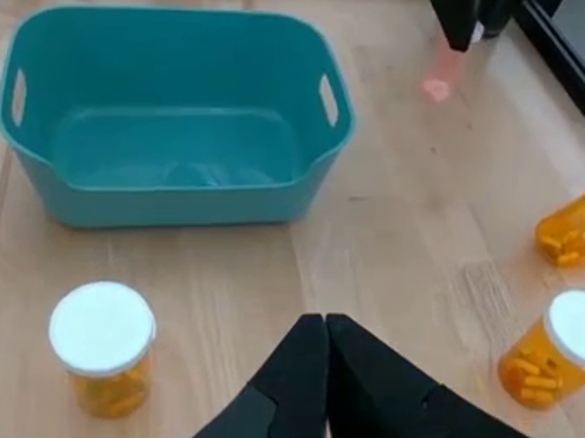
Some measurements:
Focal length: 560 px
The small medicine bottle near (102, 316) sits 16.3 cm from the gripper's fingertips.
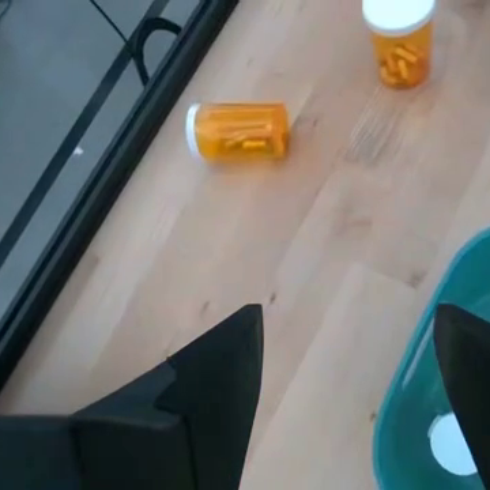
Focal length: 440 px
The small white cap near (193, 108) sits 25.6 cm from the gripper's fingertips.
